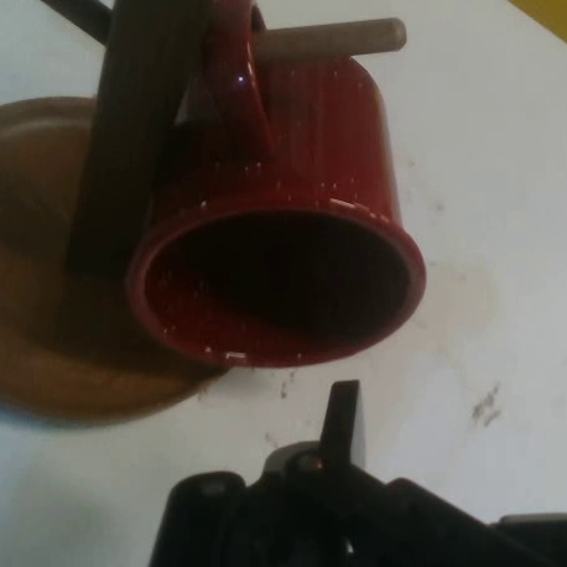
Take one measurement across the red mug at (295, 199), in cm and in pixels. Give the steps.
Real size ~ 8.2 cm
Endpoints: (166, 159), (408, 235)
Apparent size = sqrt((408 - 166)**2 + (235 - 159)**2) = 254 px
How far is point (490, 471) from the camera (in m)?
0.355
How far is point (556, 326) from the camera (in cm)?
41.7
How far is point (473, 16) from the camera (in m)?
0.527
